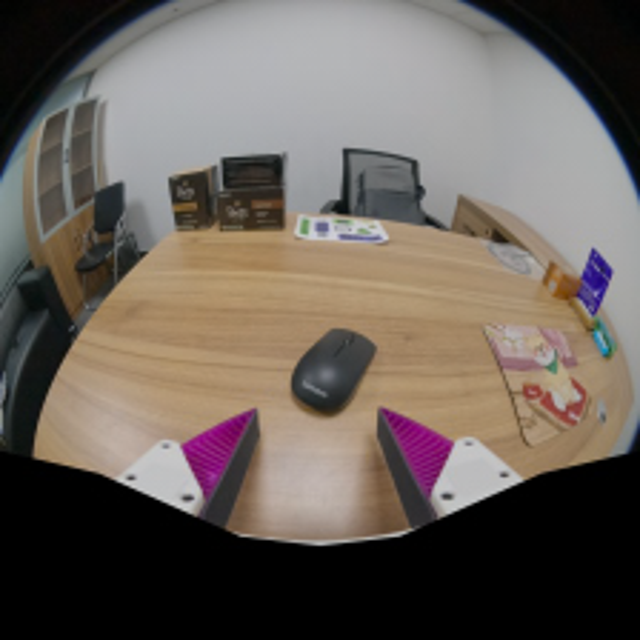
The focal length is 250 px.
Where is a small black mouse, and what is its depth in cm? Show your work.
Position in the image: (332, 370)
Opposite edges: (303, 354), (359, 382)
Apparent span = sqrt((359 - 303)^2 + (382 - 354)^2) = 63 px
True span ≈ 6.0 cm
Depth = focal length * true span / apparent span = 250 * 6.0 / 63 = 23.8 cm
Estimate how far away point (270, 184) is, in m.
0.45
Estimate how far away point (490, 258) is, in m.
0.52
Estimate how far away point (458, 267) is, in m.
0.45
